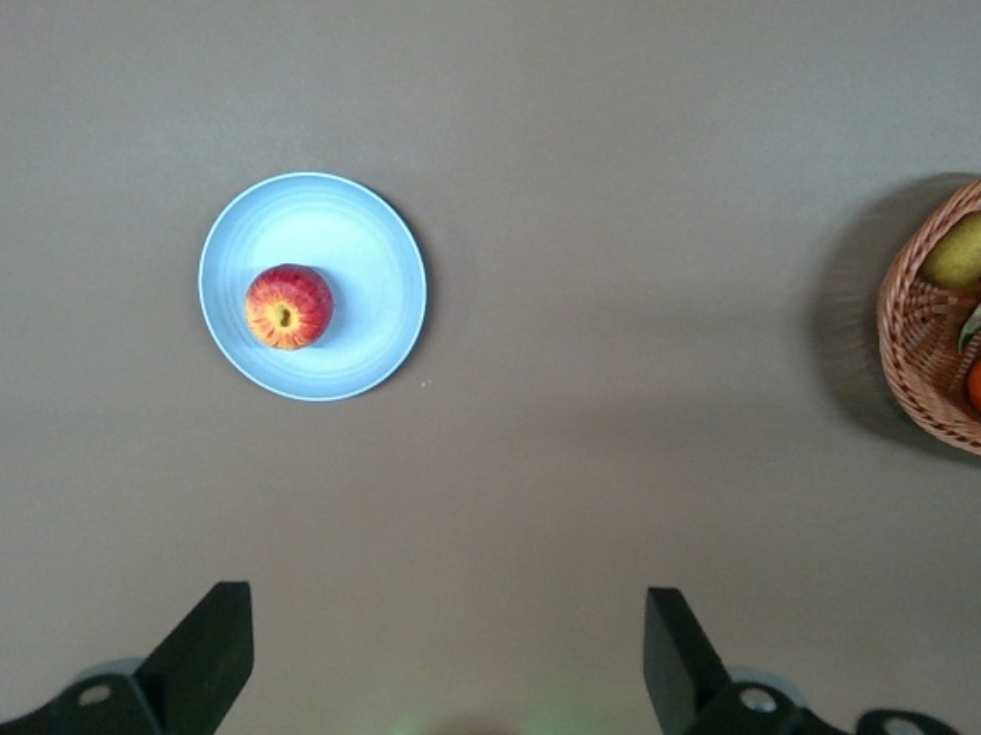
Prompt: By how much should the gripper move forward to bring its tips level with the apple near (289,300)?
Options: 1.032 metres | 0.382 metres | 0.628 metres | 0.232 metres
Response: 0.382 metres

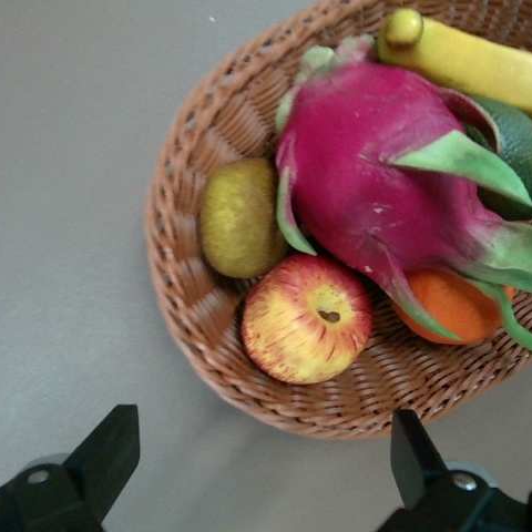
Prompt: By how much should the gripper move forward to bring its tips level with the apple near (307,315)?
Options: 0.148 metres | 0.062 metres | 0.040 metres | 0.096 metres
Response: 0.062 metres

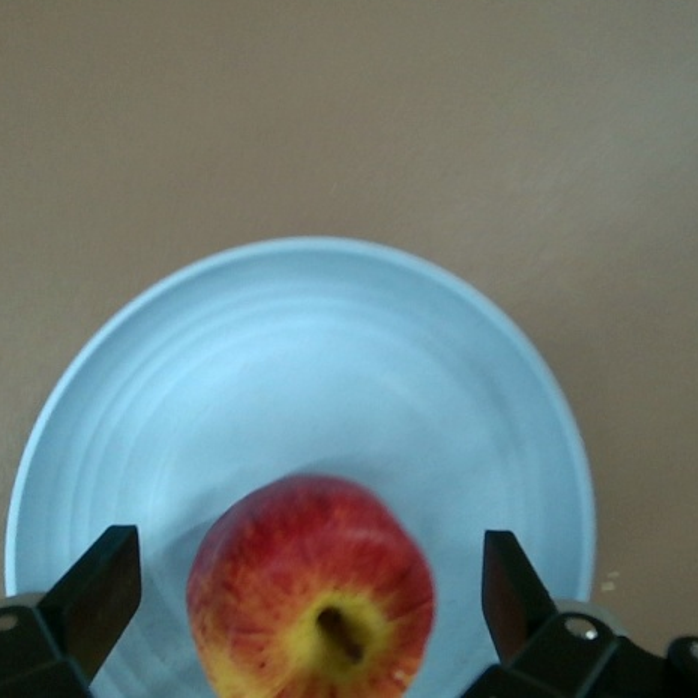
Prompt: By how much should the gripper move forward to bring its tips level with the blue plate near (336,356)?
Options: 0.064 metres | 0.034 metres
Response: 0.064 metres

